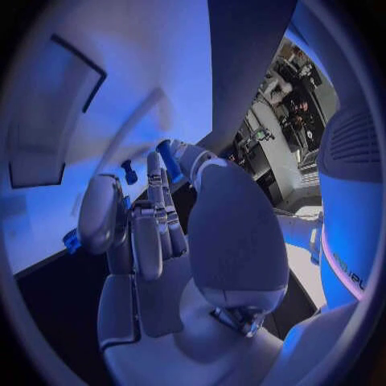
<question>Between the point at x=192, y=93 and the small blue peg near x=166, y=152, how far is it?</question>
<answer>Approx. 0.062 metres</answer>
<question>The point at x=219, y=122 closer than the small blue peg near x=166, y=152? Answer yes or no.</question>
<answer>No</answer>
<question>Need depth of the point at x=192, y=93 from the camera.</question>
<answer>Approx. 0.095 metres</answer>
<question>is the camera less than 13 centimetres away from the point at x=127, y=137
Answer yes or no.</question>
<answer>Yes</answer>
